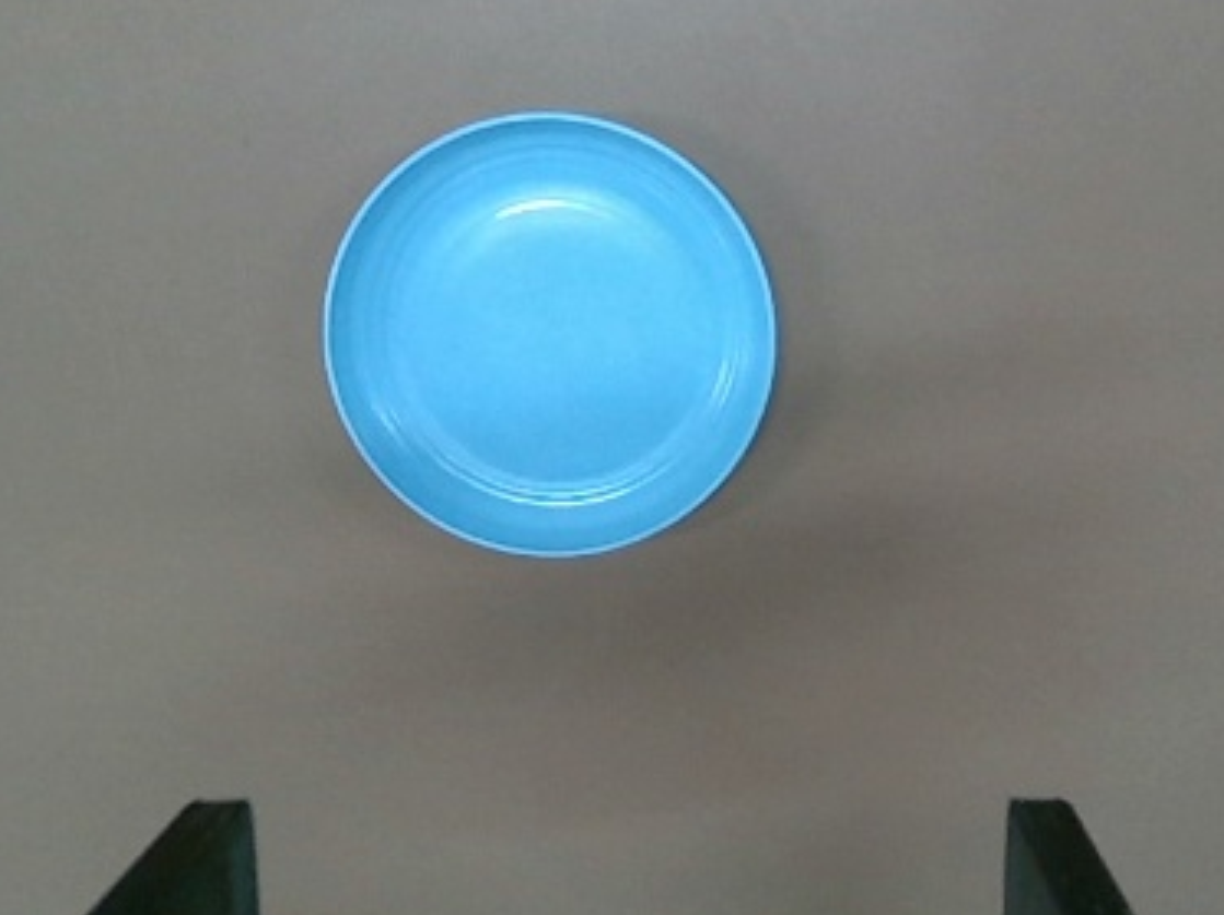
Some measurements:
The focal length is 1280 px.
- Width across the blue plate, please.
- 7.7 inches
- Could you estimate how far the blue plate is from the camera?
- 22.6 inches
